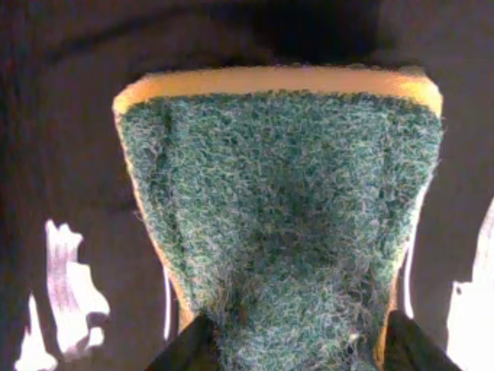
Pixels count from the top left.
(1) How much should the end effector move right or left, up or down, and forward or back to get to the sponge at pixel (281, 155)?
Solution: left: 0.003 meters, up: 0.040 meters, forward: 0.002 meters
